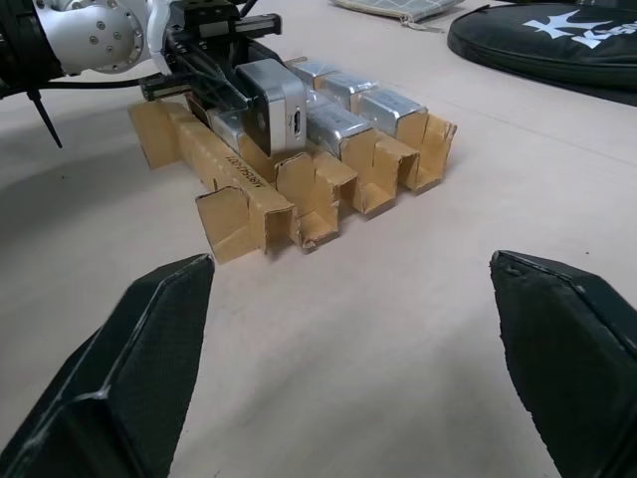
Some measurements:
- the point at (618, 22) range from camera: 0.402 m
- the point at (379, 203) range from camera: 0.245 m
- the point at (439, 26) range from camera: 0.553 m
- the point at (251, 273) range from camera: 0.221 m
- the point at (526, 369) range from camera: 0.082 m
